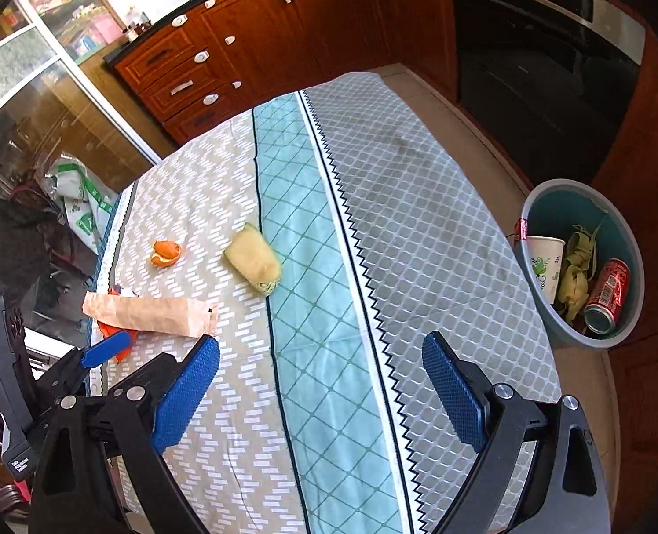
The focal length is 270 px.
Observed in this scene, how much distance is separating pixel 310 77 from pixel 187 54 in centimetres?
60.5

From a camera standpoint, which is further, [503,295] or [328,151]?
[328,151]

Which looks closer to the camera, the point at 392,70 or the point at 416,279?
the point at 416,279

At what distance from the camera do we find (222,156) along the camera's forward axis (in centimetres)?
37.0

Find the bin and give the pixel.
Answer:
[575, 212]

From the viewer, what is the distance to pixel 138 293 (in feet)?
0.99

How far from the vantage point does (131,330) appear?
0.25 metres

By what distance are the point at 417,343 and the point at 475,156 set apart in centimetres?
89.3

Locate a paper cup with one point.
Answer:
[543, 262]

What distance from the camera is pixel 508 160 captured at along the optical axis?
68.7 centimetres

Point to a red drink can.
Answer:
(607, 297)

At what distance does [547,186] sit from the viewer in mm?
267

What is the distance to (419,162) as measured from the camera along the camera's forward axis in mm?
260

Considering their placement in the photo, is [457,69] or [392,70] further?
[392,70]

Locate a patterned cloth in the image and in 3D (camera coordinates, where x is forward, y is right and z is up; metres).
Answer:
(308, 288), at (0.240, -0.019, -0.019)

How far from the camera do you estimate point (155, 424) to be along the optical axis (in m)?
0.06

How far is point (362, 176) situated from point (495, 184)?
72.8cm

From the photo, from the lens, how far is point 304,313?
23.1 cm

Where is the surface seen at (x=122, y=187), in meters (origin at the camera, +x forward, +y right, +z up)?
(0.881, -0.886, 0.340)

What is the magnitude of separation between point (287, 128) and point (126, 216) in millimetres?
343

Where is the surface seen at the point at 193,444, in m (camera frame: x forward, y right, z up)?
(0.201, -0.133, -0.177)
